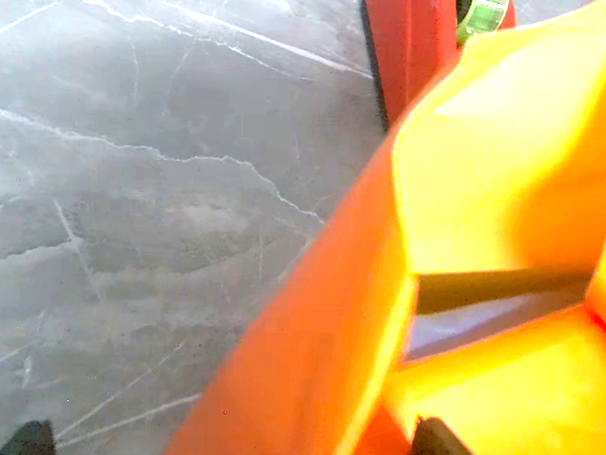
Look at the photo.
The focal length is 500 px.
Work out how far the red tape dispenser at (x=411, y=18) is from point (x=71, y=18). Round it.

0.20 m

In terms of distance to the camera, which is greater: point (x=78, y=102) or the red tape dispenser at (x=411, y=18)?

the red tape dispenser at (x=411, y=18)

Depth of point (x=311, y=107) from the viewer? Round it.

0.30 m

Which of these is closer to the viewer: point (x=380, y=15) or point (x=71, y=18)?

point (x=71, y=18)

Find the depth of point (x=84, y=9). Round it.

0.27 m

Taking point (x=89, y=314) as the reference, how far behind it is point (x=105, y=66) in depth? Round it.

0.05 m

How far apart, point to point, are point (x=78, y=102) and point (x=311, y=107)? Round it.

0.13 m

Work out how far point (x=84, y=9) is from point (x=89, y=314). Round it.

0.17 m

